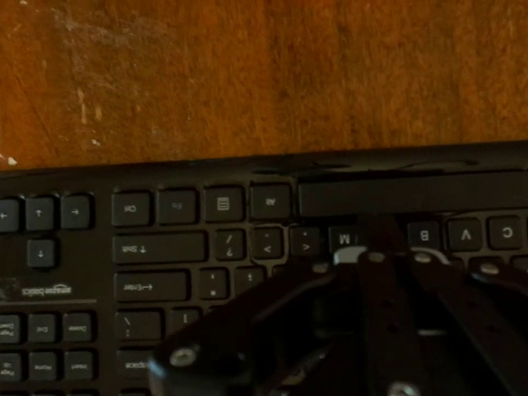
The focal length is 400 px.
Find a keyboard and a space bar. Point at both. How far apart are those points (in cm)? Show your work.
Keyboard: pixel (44, 275), depth: about 20.8 cm
Space bar: pixel (418, 193), depth: about 19.3 cm
Difference across the image: about 19.3 cm
Depth difference = 20.8 - 19.3 = 1.5 cm
Distance = sqrt(difference across the image^2 + depth difference^2) = sqrt(19.3^2 + 1.5^2) = 19.4 cm
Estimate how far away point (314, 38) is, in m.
0.211
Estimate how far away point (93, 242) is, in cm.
20.7
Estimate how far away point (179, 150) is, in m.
0.218
